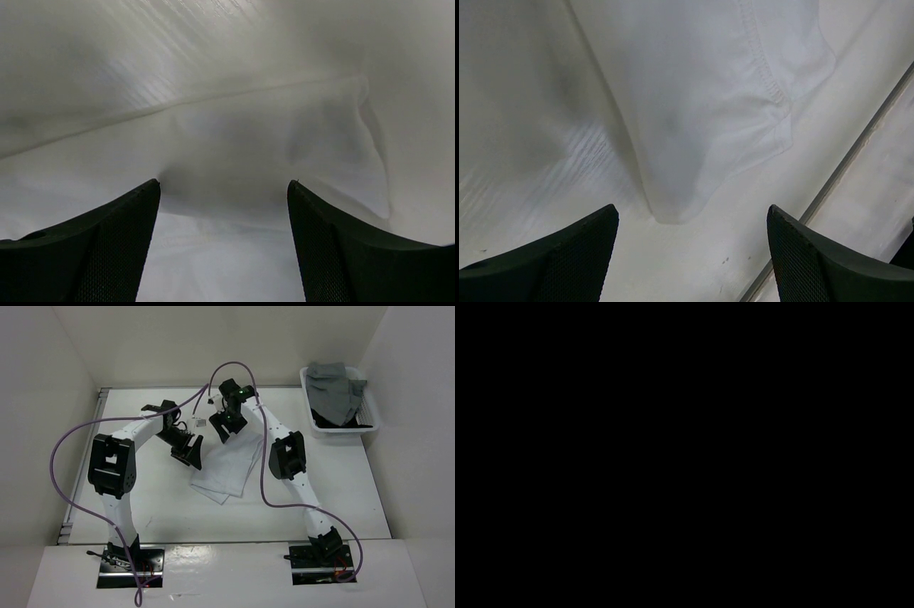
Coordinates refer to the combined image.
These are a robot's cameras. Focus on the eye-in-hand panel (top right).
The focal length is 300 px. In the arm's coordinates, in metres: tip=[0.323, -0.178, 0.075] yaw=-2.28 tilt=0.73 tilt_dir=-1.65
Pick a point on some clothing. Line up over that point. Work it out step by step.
Clothing: at (687, 97)
Spot straight below the gripper: (637, 164)
Offset right in the image ≈ 0.038 m
Offset up in the image ≈ 0.039 m
Image right, in the arm's axes = (cos(yaw), sin(yaw)) = (cos(-2.28), sin(-2.28)) = (-0.651, -0.759)
Image up, in the arm's axes = (-sin(yaw), cos(yaw)) = (0.759, -0.651)
Move = offset right × image right + offset up × image up = 0.038 × (-0.651, -0.759) + 0.039 × (0.759, -0.651) = (0.005, -0.054) m
New position = tip + move = (0.323, -0.178) + (0.005, -0.054) = (0.328, -0.232) m
Distance to move = √(0.005² + (-0.054)²) = 0.054 m
Lined up before moving (within 0.02 m)? 0.054 ≥ 0.02, so no
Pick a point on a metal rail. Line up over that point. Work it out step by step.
Metal rail: at (848, 159)
Spot straight below the gripper: (637, 164)
Offset right in the image ≈ 0.286 m
Offset up in the image ≈ -0.072 m
Image right, in the arm's axes = (cos(yaw), sin(yaw)) = (cos(-2.28), sin(-2.28)) = (-0.651, -0.759)
Image up, in the arm's axes = (-sin(yaw), cos(yaw)) = (0.759, -0.651)
Move = offset right × image right + offset up × image up = 0.286 × (-0.651, -0.759) + (-0.072) × (0.759, -0.651) = (-0.241, -0.170) m
New position = tip + move = (0.323, -0.178) + (-0.241, -0.170) = (0.082, -0.348) m
Distance to move = √((-0.241)² + (-0.170)²) = 0.295 m
Lined up before moving (within 0.02 m)? 0.295 ≥ 0.02, so no
